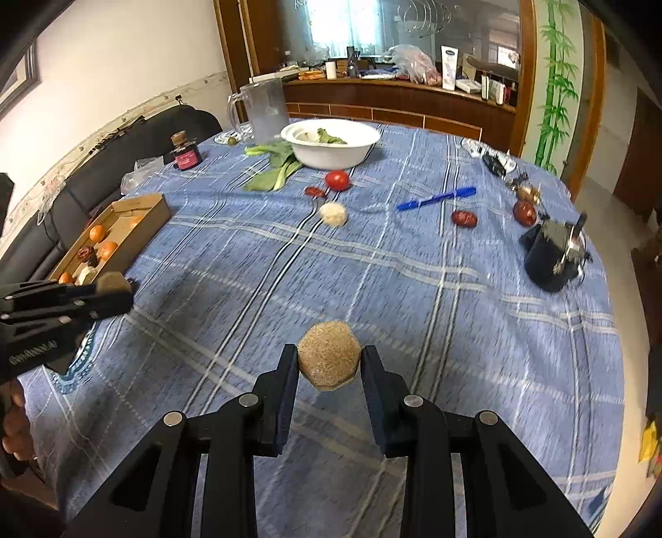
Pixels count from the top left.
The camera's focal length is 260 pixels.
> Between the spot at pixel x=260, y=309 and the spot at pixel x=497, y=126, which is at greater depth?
The spot at pixel x=497, y=126
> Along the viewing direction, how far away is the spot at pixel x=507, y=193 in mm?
299mm
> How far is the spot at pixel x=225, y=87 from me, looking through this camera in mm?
1227mm
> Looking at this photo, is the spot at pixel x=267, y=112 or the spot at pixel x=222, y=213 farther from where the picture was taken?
The spot at pixel x=267, y=112
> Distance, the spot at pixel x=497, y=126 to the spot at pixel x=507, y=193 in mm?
529mm
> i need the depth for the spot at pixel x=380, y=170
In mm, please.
347mm
